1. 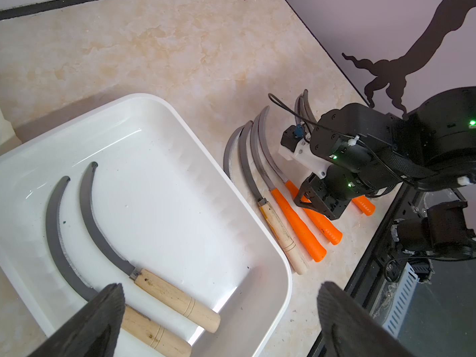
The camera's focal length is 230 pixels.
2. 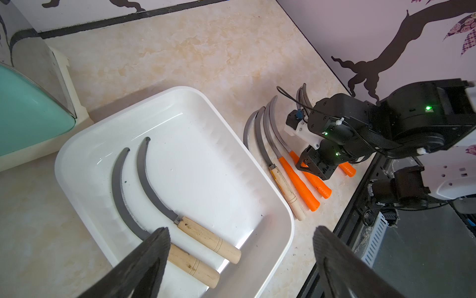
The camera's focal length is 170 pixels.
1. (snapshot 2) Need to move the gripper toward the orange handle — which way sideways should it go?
right
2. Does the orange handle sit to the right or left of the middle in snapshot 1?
right
